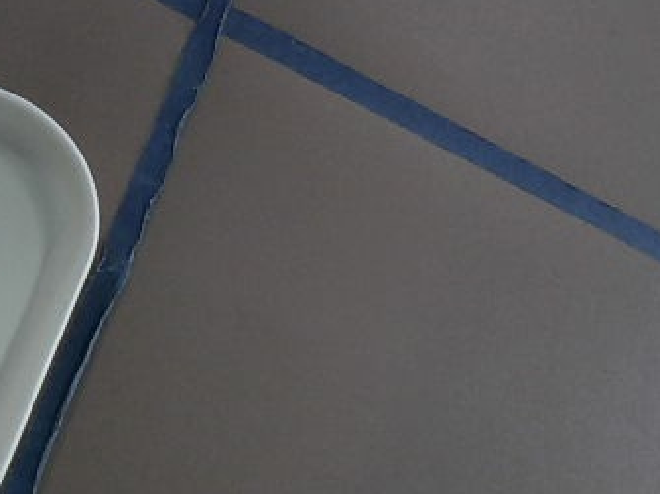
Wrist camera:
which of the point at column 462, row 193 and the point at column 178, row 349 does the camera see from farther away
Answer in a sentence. The point at column 462, row 193 is further.
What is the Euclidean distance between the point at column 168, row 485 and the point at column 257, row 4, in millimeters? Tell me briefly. Roughly 146 millimeters.
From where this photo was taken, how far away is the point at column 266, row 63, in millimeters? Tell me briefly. Somewhere near 282 millimeters.
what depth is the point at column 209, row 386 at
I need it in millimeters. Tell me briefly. 263 millimeters from the camera.
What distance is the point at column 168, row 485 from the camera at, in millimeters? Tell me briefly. Depth: 255 millimeters.
